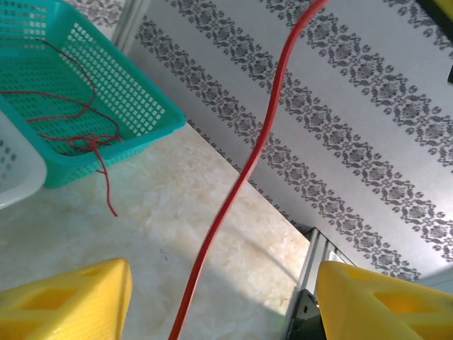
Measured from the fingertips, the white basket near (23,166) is 28 cm away.
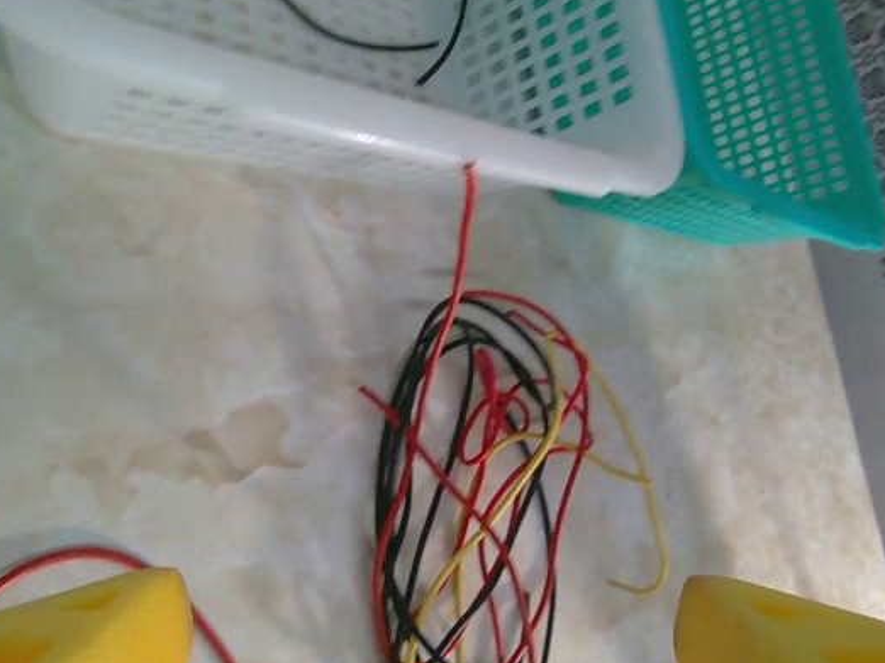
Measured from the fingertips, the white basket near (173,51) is 12 cm away.
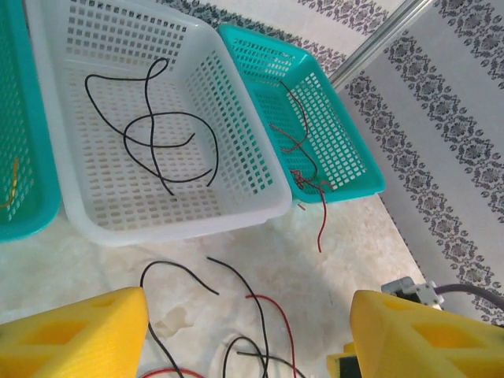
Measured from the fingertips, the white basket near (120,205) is 32 cm away.
